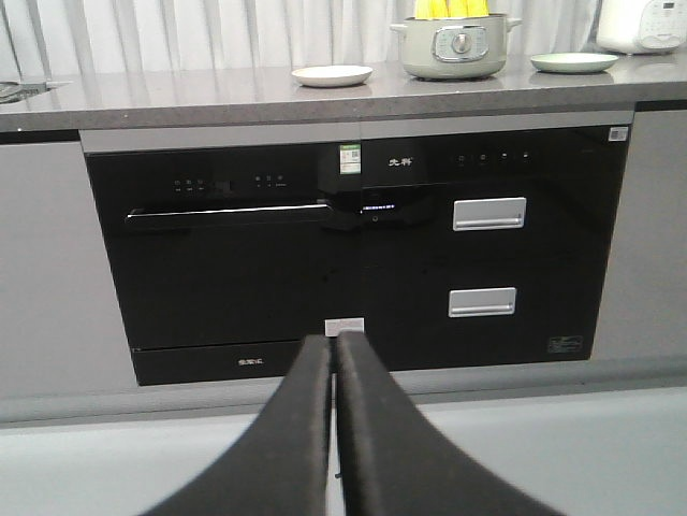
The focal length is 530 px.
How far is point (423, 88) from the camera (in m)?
1.17
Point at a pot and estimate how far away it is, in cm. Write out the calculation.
Pixel: (442, 47)
Endpoints: (402, 50), (506, 44)
Span in the image = sqrt((506 - 402)^2 + (50 - 44)^2) = 104 px
True span ≈ 23.3 cm
Distance from the camera = focal length * true span / span in the image = 530 * 23.3 / 104 = 118.7 cm
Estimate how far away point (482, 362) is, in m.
1.40
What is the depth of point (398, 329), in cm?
134.1
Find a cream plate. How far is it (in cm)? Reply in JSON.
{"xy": [604, 61], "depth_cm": 121.4}
